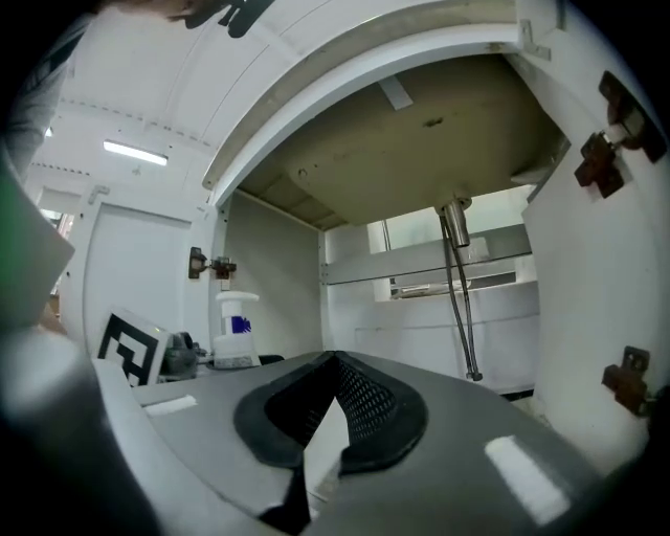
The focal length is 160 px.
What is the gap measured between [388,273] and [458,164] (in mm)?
354

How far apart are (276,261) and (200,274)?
22.4cm

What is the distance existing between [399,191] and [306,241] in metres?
0.39

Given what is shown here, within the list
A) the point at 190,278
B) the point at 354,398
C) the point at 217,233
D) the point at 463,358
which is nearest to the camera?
the point at 354,398

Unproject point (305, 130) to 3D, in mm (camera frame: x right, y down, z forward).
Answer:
(-44, -203, 186)

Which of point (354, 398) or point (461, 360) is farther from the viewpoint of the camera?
point (461, 360)

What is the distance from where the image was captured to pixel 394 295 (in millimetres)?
591

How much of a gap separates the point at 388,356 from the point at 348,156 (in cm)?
58.4

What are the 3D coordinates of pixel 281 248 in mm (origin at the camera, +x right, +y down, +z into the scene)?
(-170, -64, 478)

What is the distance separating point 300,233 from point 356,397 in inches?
21.56

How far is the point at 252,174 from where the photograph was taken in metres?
0.34

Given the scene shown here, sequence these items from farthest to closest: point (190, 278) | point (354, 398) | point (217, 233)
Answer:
point (217, 233) → point (190, 278) → point (354, 398)

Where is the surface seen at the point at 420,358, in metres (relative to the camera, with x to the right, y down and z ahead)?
(0.278, 0.293, 0.442)

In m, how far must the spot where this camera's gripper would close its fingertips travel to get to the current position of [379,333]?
0.48

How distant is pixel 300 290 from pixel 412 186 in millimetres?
435

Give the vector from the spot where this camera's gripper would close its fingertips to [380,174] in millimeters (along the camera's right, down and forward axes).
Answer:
(85, -217, 138)

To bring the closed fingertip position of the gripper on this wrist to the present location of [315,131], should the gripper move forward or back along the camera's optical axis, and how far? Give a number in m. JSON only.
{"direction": "forward", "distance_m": 0.080}

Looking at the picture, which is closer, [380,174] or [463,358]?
[380,174]

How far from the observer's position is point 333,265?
2.044 ft

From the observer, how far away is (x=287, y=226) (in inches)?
20.24

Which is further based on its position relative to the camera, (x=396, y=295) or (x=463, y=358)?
(x=396, y=295)

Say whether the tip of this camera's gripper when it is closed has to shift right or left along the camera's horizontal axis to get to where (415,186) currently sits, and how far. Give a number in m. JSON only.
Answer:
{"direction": "right", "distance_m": 0.159}

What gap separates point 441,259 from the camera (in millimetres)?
405

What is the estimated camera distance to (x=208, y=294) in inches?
10.46

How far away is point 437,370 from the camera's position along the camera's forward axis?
0.41m

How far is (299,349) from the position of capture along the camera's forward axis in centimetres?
47.4

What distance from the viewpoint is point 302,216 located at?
0.55 metres
